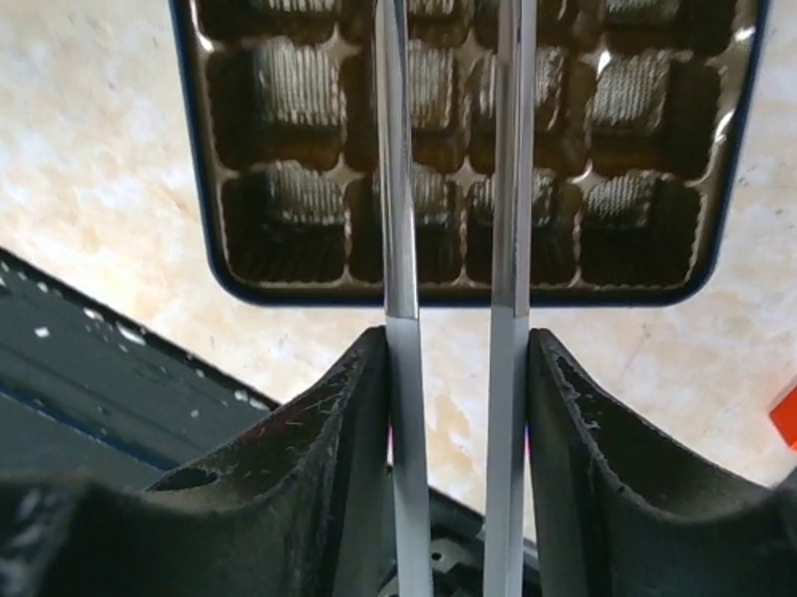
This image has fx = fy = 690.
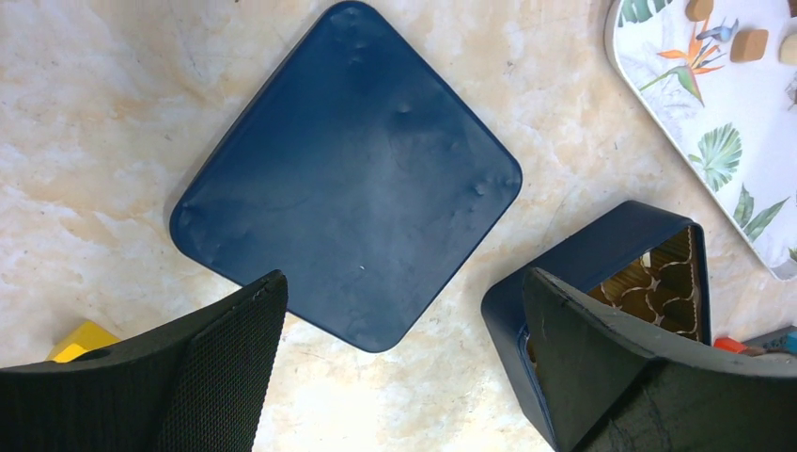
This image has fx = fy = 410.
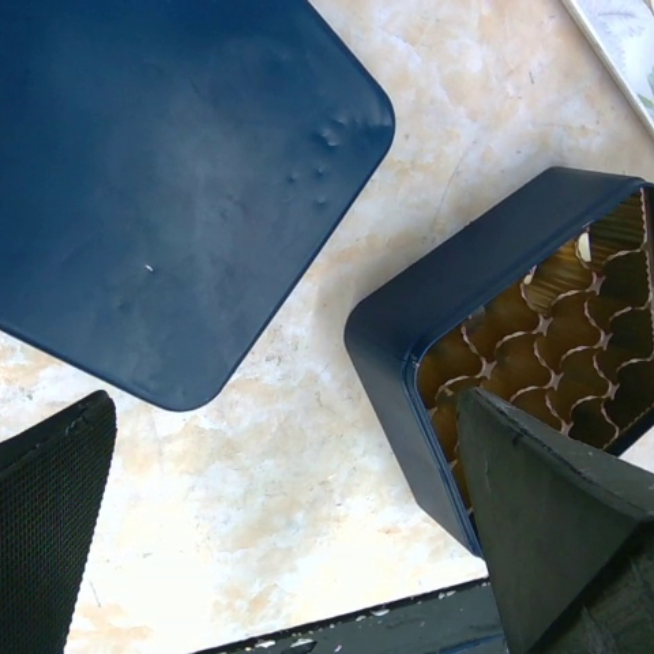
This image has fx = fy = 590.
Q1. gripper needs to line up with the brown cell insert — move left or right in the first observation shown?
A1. right

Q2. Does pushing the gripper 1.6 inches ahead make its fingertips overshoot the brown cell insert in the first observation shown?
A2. nope

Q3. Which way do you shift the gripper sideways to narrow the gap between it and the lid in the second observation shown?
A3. left

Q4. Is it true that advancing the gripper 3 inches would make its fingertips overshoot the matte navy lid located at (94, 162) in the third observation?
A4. nope

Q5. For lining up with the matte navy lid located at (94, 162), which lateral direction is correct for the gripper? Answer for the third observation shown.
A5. left

